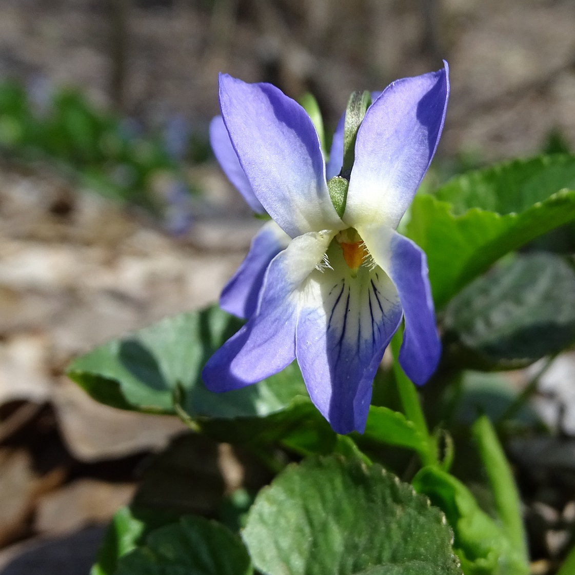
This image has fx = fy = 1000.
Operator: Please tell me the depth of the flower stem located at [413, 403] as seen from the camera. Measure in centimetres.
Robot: 6.4 centimetres
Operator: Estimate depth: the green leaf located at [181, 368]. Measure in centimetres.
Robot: 7.4 centimetres
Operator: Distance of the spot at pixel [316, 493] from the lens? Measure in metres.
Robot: 0.062 metres
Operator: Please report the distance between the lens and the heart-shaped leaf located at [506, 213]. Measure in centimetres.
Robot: 7.2 centimetres
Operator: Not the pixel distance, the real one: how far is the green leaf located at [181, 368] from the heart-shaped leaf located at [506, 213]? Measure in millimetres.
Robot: 26 millimetres
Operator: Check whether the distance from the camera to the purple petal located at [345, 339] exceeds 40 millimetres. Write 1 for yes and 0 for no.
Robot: 1
